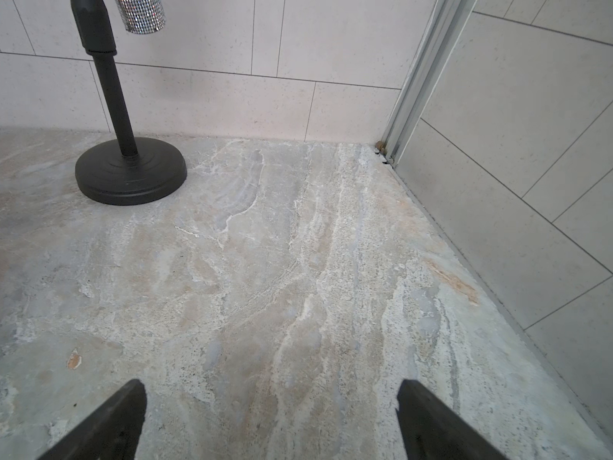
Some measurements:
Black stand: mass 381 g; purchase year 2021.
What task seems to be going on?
The gripper may be approaching a black stand on a stone-look surface, but it isn't holding anything yet.
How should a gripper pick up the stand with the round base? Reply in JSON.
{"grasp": "upright pole", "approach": "from the side", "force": "moderate", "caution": "keep it upright and avoid hitting the silver mesh part"}
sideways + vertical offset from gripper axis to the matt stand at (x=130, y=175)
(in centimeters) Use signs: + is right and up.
[-15.5, 2.4]
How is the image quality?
Clear, with soft, even light
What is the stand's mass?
381 g
